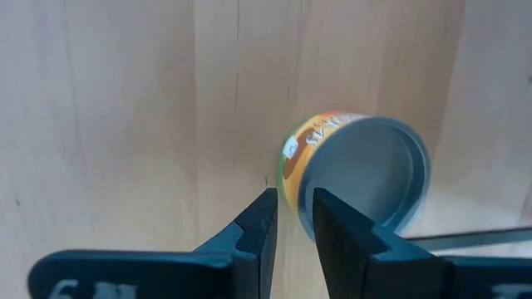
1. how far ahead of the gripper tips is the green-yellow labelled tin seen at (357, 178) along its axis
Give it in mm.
27 millimeters
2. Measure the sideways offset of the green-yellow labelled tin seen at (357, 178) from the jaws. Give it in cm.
Right: 3.5 centimeters
